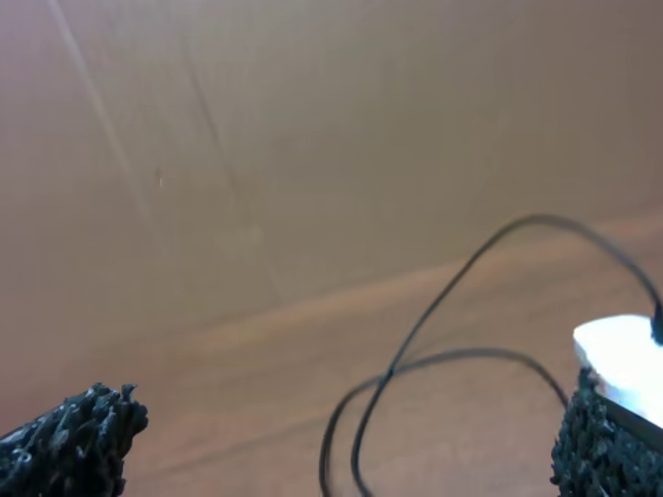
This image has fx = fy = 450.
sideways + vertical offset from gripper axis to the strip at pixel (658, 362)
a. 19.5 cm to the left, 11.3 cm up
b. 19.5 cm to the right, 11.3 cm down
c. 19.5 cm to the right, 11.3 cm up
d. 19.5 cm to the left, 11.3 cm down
b
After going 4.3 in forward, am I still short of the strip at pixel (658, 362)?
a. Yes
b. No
a
